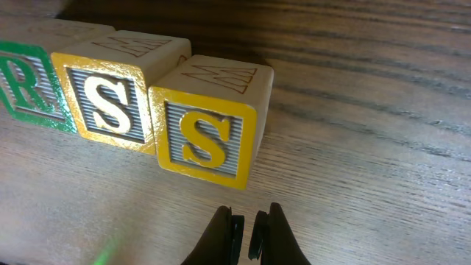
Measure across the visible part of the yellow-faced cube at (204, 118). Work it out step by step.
Real size ≈ 4.1 cm
Edges: (194, 176), (215, 58)
Apparent size = √((215 - 194)² + (176 - 58)²) = 120 px
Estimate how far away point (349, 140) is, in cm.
9.0
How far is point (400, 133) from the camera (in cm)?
8.4
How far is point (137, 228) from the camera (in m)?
0.174
